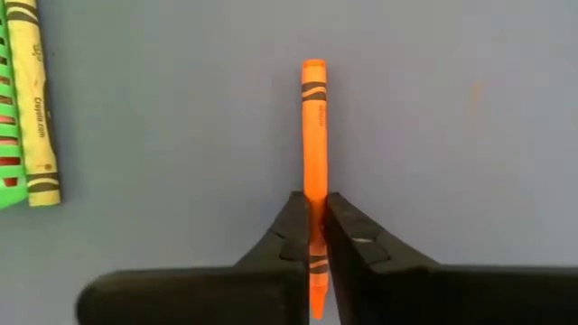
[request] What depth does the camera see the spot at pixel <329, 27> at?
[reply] ~99 millimeters.
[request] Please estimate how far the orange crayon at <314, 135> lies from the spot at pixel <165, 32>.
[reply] ~62 millimeters.
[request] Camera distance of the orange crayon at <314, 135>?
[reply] ~95 millimeters.
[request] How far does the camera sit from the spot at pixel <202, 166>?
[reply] ~100 millimeters.
